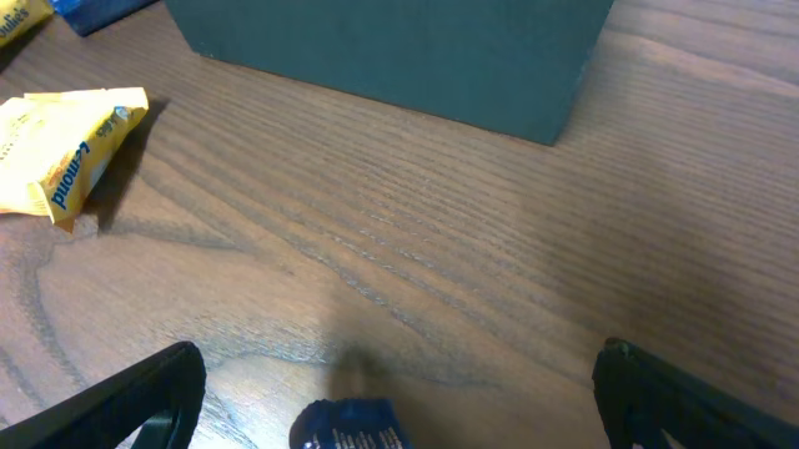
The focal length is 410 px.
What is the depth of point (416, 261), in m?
0.163
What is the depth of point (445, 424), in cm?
13.5
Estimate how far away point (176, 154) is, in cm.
19.6
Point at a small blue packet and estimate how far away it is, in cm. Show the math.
Pixel: (351, 423)
Endpoints: (294, 424), (398, 424)
Size in the image = 398 − 294 = 104 px
Actual size ≈ 3.2 cm
Depth = focal length × actual size / size in the image = 410 × 3.2 / 104 = 12.6 cm
